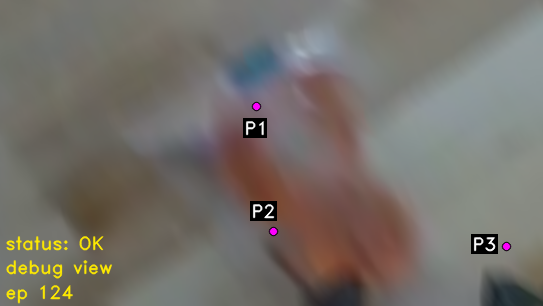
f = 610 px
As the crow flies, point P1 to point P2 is 2.2 cm.
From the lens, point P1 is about 10.5 cm away.
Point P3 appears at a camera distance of 11.9 cm.
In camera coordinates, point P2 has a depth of 10.8 cm.
